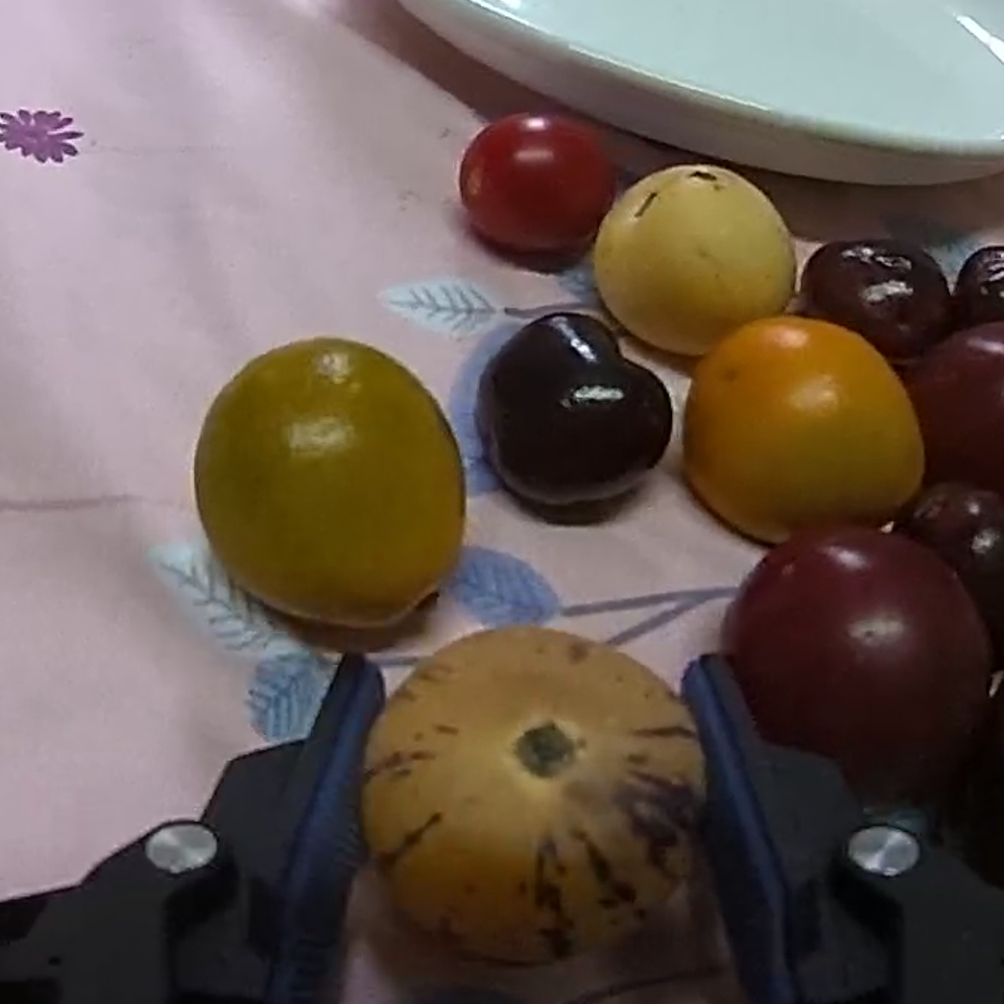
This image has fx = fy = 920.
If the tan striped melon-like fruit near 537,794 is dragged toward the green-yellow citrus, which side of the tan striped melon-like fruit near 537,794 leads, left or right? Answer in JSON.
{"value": "left"}
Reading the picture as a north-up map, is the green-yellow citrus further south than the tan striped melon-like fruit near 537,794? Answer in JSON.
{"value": "no"}
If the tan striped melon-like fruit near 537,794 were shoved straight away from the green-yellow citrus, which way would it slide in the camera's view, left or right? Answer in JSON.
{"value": "right"}
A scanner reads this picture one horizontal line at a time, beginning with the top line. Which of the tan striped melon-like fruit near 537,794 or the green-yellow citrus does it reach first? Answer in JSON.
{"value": "the green-yellow citrus"}
